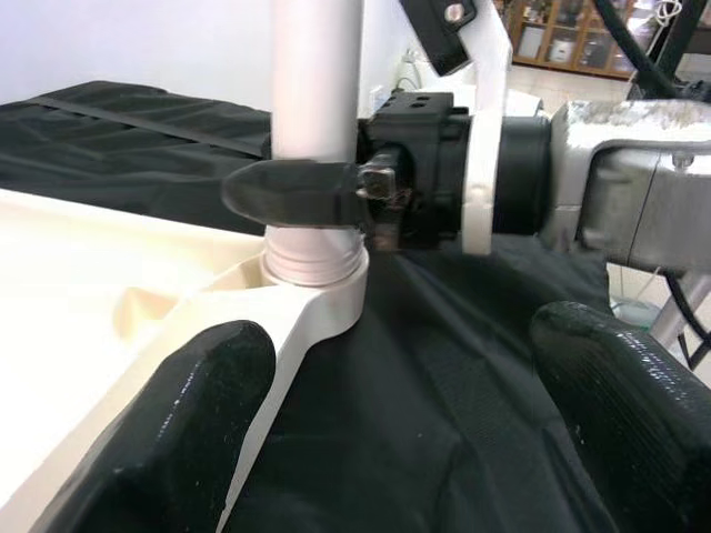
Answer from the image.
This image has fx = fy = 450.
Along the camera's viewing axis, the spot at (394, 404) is 19.1 centimeters out.
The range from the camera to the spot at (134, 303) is 21.5 centimeters.
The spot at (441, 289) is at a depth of 25.4 centimeters.
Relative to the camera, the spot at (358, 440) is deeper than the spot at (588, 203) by 2.6 centimeters.
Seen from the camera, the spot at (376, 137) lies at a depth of 17.2 centimeters.
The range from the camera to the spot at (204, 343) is 8.1 centimeters.
